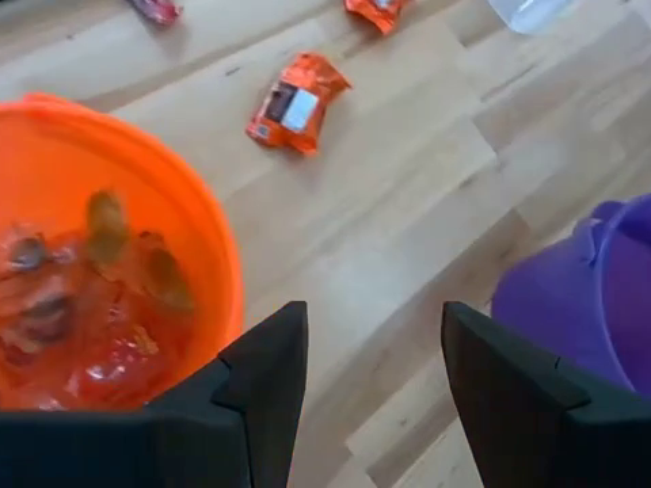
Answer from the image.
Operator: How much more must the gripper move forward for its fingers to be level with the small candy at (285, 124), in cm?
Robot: About 21.4 cm, forward only.
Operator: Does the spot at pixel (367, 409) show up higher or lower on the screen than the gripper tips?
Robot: In the photo, the spot at pixel (367, 409) appears lower than the gripper tips.
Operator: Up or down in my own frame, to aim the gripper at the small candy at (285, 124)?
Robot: It's up in the gripper's frame.
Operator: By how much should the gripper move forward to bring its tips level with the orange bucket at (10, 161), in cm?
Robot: Roughly 8.9 cm.
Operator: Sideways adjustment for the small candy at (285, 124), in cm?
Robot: For the small candy at (285, 124): 4.8 cm left.
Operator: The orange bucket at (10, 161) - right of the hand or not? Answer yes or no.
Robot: no
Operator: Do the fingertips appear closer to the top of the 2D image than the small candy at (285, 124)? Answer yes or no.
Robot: No.
